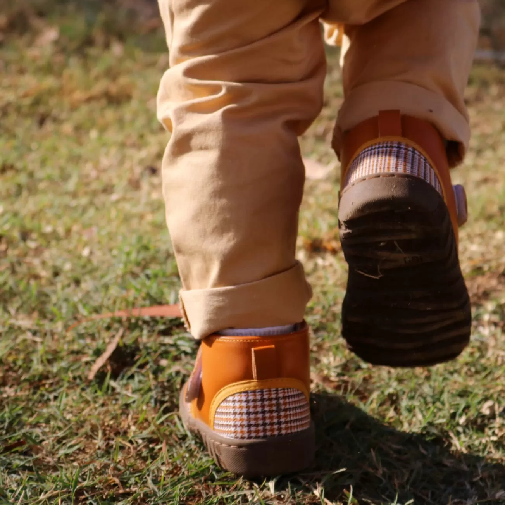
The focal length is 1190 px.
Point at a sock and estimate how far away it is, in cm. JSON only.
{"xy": [260, 331], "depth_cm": 62.0}
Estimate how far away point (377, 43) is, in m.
0.67
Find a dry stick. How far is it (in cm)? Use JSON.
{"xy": [105, 355], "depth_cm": 73.4}
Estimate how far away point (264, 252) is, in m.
0.61
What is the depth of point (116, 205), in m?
0.96
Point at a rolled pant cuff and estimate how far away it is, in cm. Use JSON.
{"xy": [247, 304], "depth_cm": 60.8}
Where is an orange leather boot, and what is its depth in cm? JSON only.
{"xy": [401, 244], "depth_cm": 59.9}
